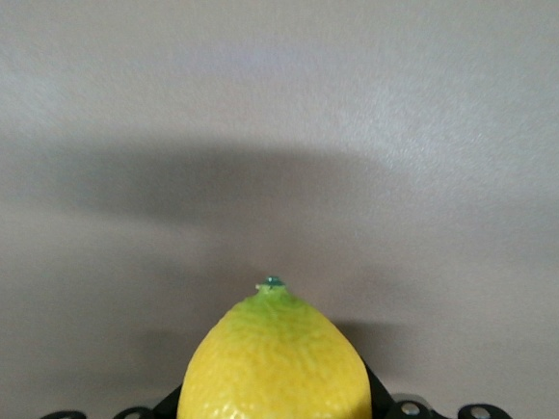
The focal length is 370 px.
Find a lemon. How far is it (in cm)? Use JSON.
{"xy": [277, 389], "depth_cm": 9.4}
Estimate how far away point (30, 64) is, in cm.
15.2
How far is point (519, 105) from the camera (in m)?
0.15
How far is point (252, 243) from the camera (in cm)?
16.6
